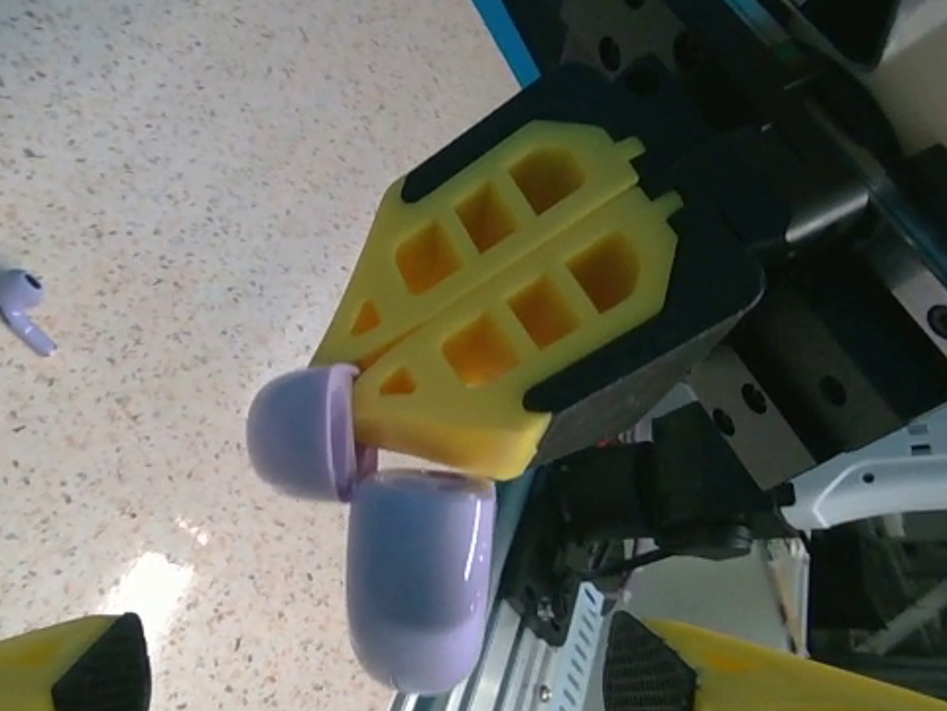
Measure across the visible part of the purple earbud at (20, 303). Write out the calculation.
Physical size: about 2.9 cm
Edge pixels: (12, 268), (30, 347)
Apparent size = sqrt((30 - 12)^2 + (347 - 268)^2) = 81 px
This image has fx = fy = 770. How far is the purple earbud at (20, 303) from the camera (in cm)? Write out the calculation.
Depth = focal length * physical size / apparent size = 770 * 2.9 / 81 = 27.6 cm
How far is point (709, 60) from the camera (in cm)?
12.4
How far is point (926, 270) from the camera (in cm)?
11.5
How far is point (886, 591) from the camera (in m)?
3.148
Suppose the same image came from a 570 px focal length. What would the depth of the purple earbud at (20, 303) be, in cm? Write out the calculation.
Depth = focal length * physical size / apparent size = 570 * 2.9 / 81 = 20.4 cm
